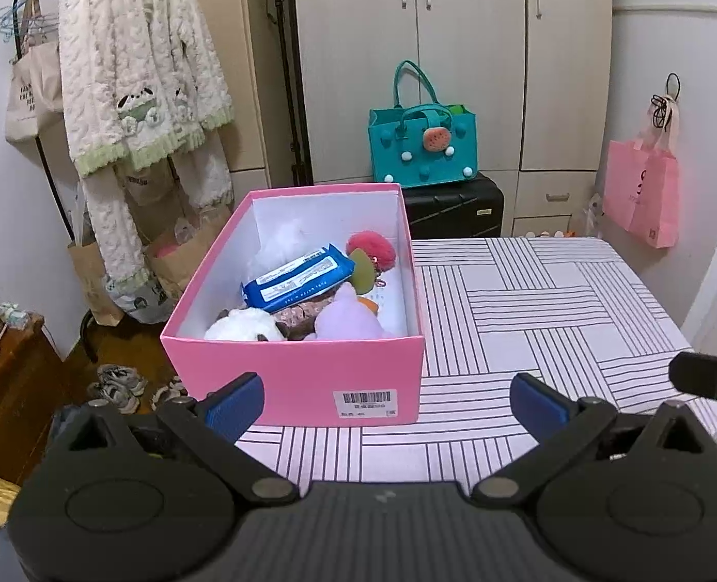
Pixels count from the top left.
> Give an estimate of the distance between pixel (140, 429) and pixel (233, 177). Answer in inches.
52.3 inches
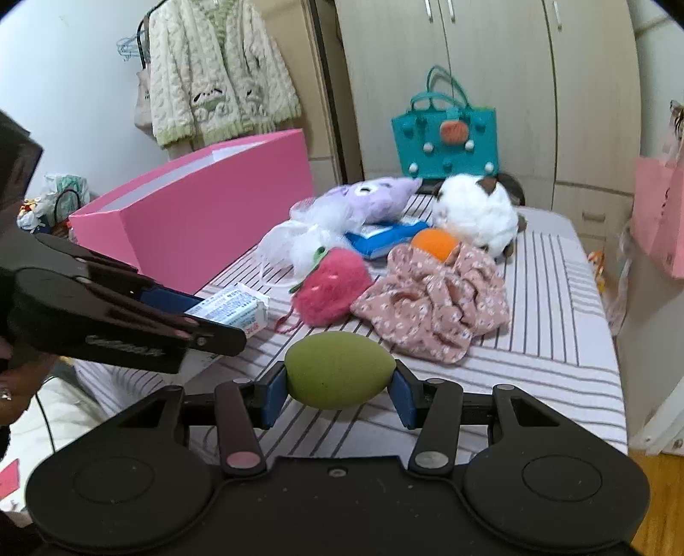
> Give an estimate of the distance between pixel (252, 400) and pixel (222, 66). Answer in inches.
45.0 inches
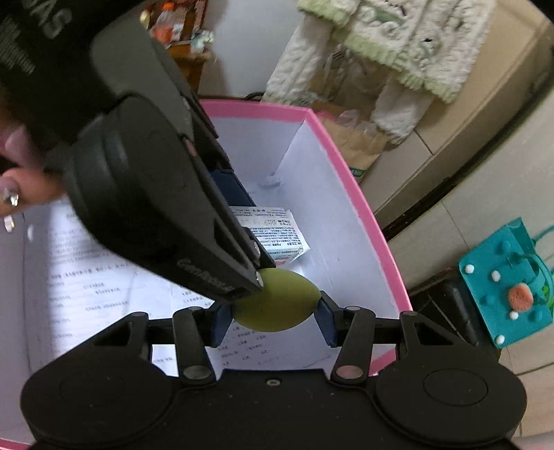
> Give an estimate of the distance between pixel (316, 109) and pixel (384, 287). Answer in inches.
35.7 inches
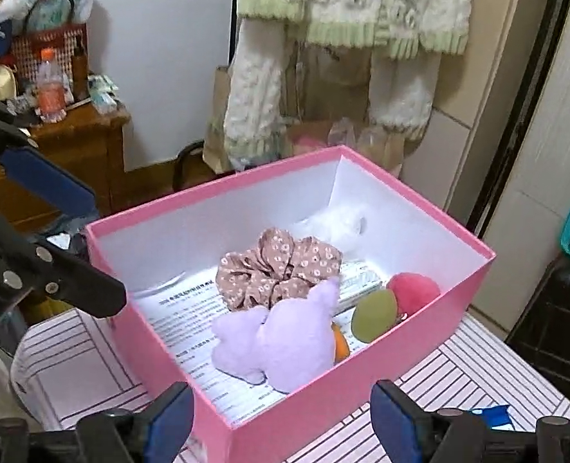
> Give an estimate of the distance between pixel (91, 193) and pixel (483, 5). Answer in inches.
44.9 inches
